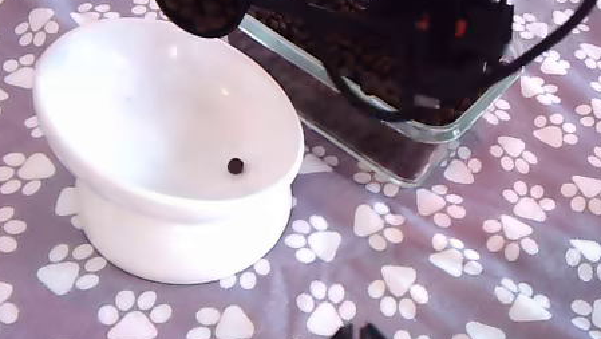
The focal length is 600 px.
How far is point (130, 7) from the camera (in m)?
0.451
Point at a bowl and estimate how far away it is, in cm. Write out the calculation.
Location: (154, 111)
Edge pixels: (128, 18), (230, 275)
Span in the image = sqrt((230 - 128)^2 + (275 - 18)^2) = 277 px
Actual span ≈ 14.6 cm
Distance = focal length * actual span / span in the image = 600 * 14.6 / 277 = 31.6 cm
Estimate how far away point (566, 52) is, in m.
0.487
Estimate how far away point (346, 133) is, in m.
0.388
